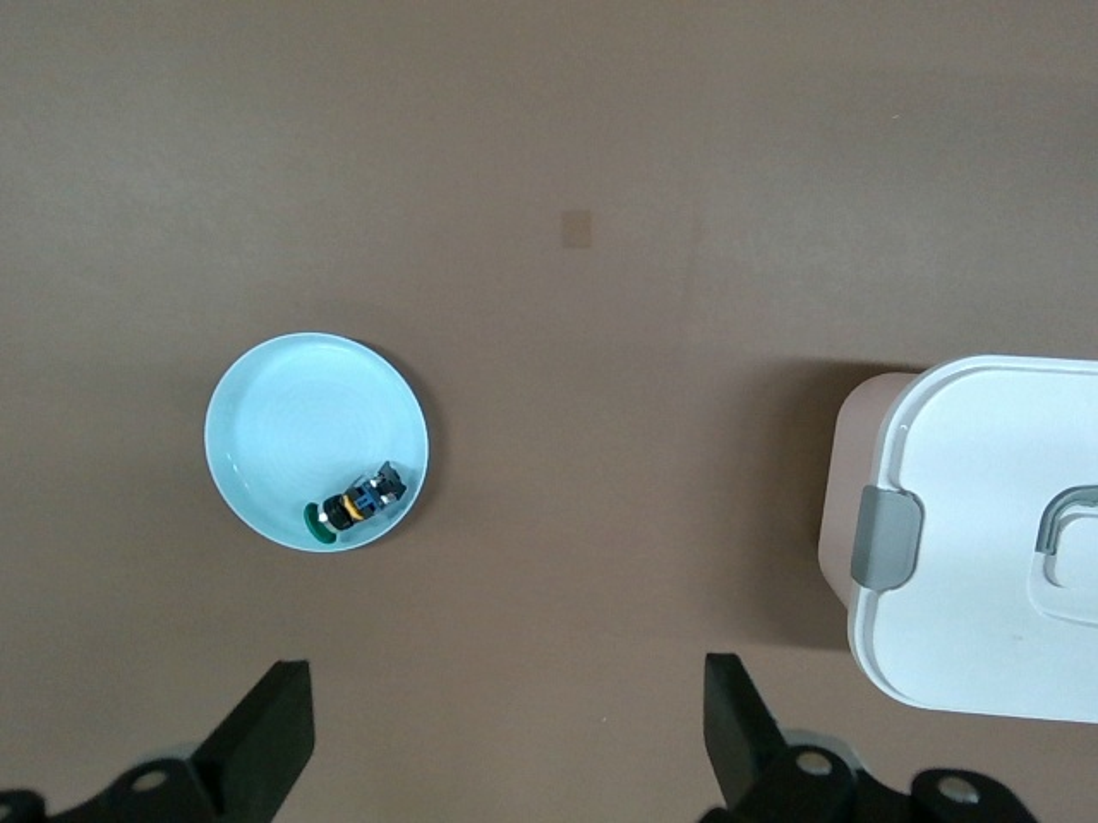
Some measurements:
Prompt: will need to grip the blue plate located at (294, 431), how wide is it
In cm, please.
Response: 18.4 cm

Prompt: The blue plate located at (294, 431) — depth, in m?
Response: 0.557 m

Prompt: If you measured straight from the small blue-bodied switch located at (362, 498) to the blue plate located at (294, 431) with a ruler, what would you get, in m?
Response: 0.088 m

